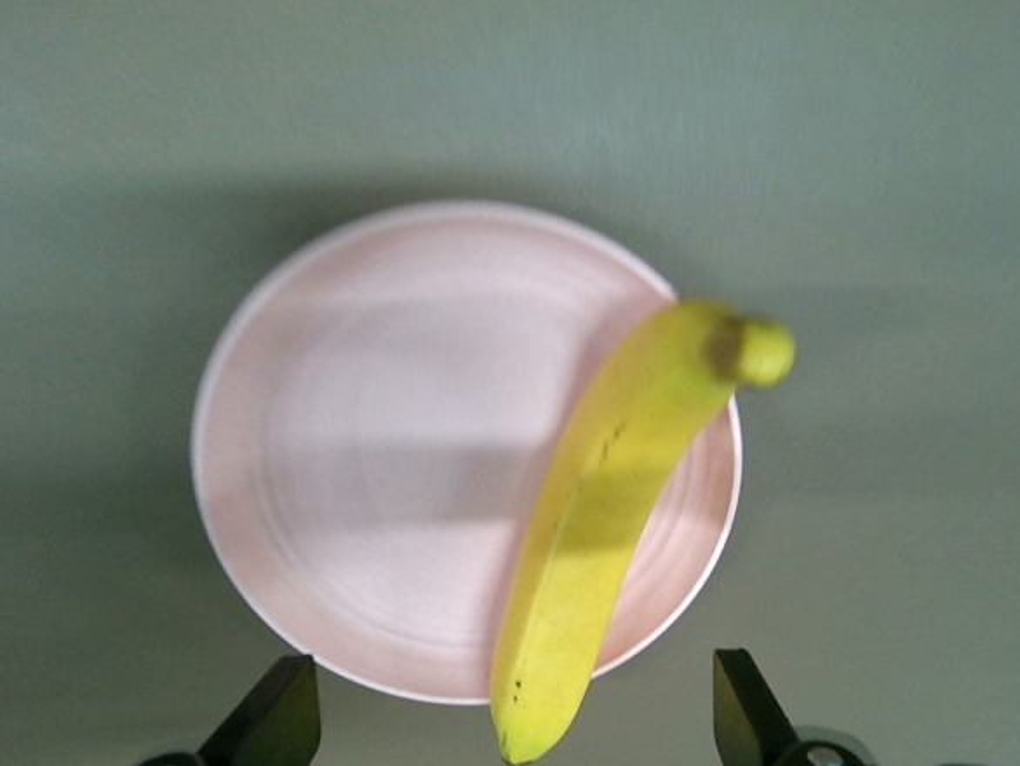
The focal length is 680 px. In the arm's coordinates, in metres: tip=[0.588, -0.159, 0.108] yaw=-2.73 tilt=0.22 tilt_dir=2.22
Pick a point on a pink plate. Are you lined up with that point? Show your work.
Pink plate: pixel (392, 383)
Where the gripper would land: (516, 483)
Error right in the picture ≈ -0.045 m
Error up in the picture ≈ 0.042 m
Picture right, in the arm's axes = (cos(yaw), sin(yaw)) = (cos(-2.73), sin(-2.73)) = (-0.916, -0.400)
Picture up, in the arm's axes = (-sin(yaw), cos(yaw)) = (0.400, -0.916)
Move = error right * picture right + error up * picture up = -0.045 * (-0.916, -0.400) + 0.042 * (0.400, -0.916) = (0.058, -0.020) m
New position = tip + move = (0.588, -0.159) + (0.058, -0.020) = (0.646, -0.179) m
Distance to move = sqrt(0.058^2 + (-0.020)^2) = 0.061 m
Lined up (within 0.02 m)? 0.061 >= 0.02, so no
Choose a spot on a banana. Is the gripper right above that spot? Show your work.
Banana: pixel (679, 366)
Where the gripper would land: (516, 483)
Error right in the picture ≈ 0.048 m
Error up in the picture ≈ 0.062 m
Picture right, in the arm's axes = (cos(yaw), sin(yaw)) = (cos(-2.73), sin(-2.73)) = (-0.916, -0.400)
Picture up, in the arm's axes = (-sin(yaw), cos(yaw)) = (0.400, -0.916)
Move = error right * picture right + error up * picture up = 0.048 * (-0.916, -0.400) + 0.062 * (0.400, -0.916) = (-0.019, -0.076) m
New position = tip + move = (0.588, -0.159) + (-0.019, -0.076) = (0.569, -0.235) m
Distance to move = sqrt((-0.019)^2 + (-0.076)^2) = 0.078 m
Lined up (within 0.02 m)? 0.078 >= 0.02, so no
